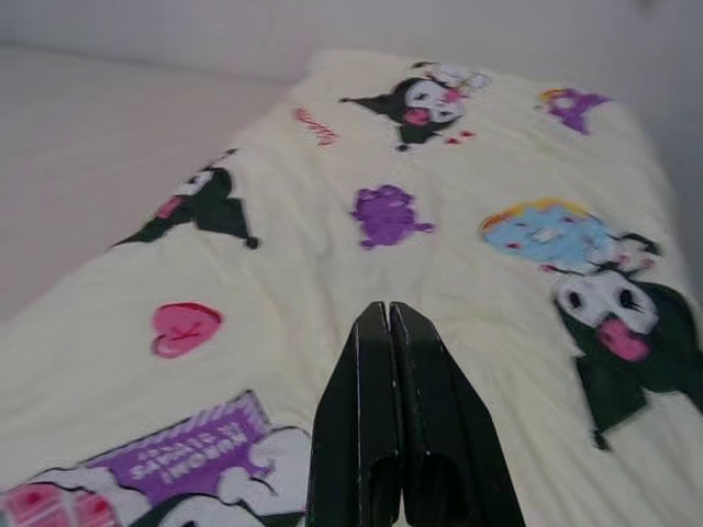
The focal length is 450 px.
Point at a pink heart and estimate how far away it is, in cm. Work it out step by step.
Location: (183, 324)
Endpoints: (156, 329), (216, 329)
Span in the image = 216 − 156 = 60 px
Physical span ≈ 5.9 cm
Distance = focal length × physical span ÷ span in the image = 450 × 5.9 ÷ 60 = 44.2 cm
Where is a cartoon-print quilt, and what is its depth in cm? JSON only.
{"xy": [489, 200], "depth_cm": 57.7}
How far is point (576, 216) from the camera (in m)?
0.529
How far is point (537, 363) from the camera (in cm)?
40.4
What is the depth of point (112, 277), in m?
0.489
